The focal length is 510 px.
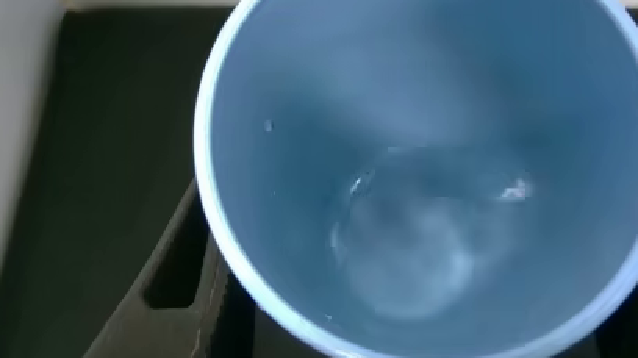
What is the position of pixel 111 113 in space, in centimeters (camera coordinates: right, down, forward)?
(-15.3, -4.9, 39.1)

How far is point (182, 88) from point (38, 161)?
115mm

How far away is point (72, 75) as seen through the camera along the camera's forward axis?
409 mm

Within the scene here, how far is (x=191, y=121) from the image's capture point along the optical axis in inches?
14.98

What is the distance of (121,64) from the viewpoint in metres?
0.406

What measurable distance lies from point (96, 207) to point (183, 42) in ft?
0.462

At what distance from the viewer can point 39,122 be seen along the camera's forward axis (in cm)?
39.6

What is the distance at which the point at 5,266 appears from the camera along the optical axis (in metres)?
0.358

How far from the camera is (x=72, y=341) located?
0.332 meters

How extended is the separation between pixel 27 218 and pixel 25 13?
0.152 meters

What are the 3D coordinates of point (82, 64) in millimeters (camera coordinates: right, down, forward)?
(-184, -89, 411)

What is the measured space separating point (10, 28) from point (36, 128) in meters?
0.072

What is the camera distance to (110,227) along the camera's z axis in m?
0.358

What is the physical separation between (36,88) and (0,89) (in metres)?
0.034

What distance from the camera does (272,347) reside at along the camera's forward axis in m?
0.316

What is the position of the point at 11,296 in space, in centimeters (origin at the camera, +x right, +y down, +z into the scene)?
(-20.0, 7.7, 34.9)

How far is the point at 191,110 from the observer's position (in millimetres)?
384
